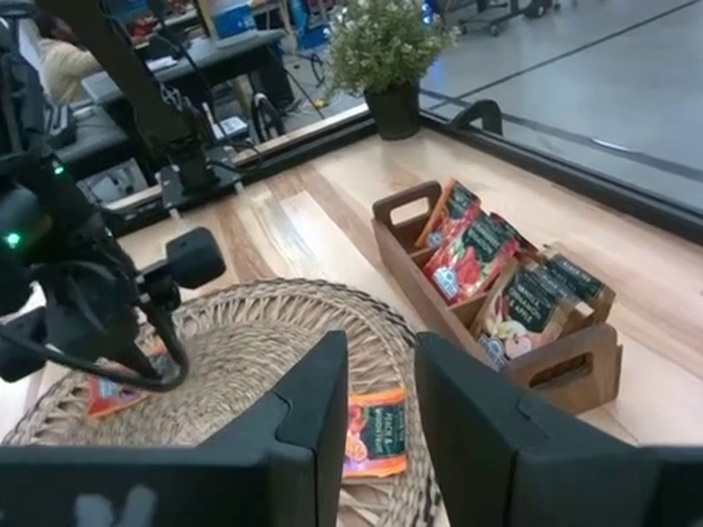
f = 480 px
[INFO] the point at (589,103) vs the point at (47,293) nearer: The point at (47,293)
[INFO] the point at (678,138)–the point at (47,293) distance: 261 cm
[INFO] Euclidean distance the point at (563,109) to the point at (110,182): 257 cm
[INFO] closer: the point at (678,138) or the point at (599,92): The point at (678,138)
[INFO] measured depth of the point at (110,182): 102 cm
